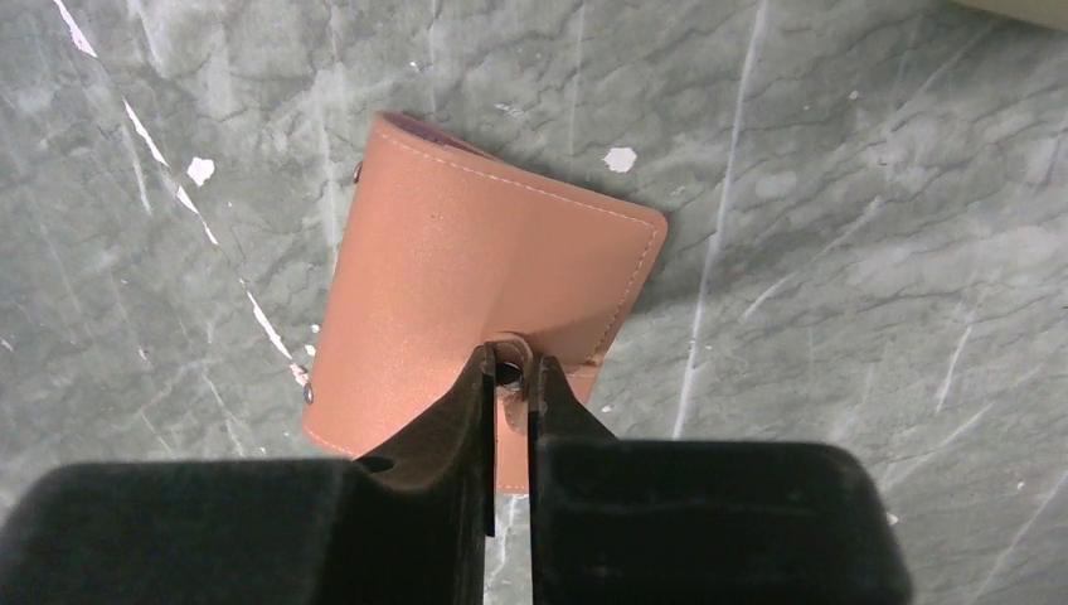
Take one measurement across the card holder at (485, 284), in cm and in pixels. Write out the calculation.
Real size ≈ 7.9 cm
Opposite edges: (335, 271), (598, 371)
Apparent size = √((598 − 335)² + (371 − 271)²) = 281 px
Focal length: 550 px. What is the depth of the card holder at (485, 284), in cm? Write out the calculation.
Depth = focal length × real size ÷ apparent size = 550 × 7.9 ÷ 281 = 15.5 cm
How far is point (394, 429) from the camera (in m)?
0.163
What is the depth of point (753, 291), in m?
0.152
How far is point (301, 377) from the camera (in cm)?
17.9
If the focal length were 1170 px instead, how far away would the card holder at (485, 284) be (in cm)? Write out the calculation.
Depth = focal length × real size ÷ apparent size = 1170 × 7.9 ÷ 281 = 32.9 cm
